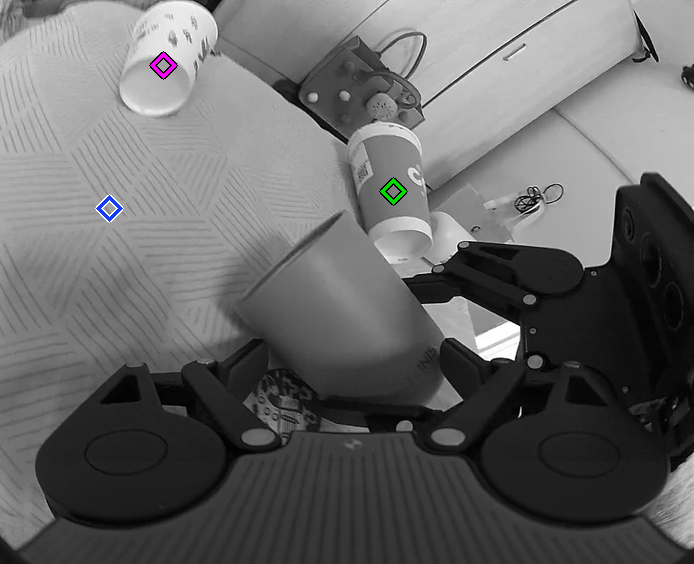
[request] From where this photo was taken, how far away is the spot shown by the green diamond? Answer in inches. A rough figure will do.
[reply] 11in
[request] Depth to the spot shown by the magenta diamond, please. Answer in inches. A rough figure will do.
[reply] 6in
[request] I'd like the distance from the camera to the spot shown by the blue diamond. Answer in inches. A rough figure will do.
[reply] 5in
